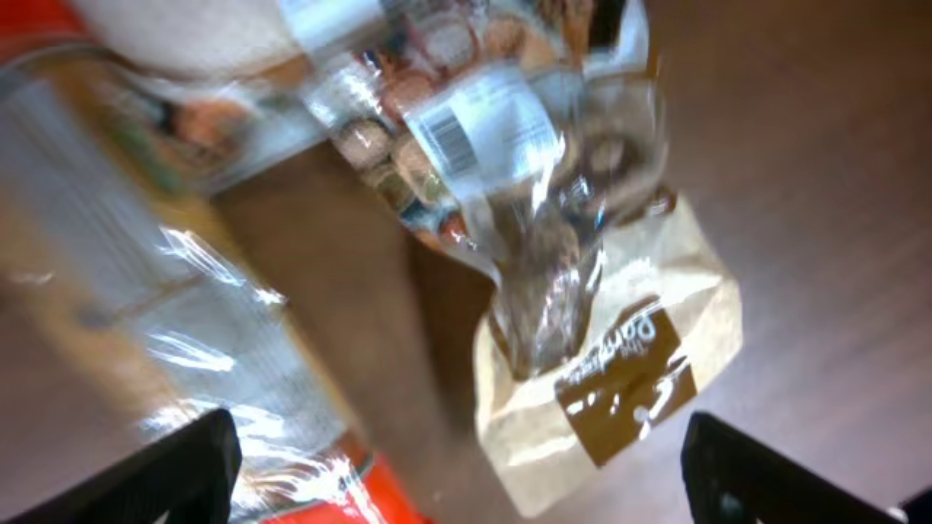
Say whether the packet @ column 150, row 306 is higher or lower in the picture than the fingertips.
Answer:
higher
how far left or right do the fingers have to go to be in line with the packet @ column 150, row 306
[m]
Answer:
0.111 m to the left
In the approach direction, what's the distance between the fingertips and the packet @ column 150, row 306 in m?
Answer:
0.072 m
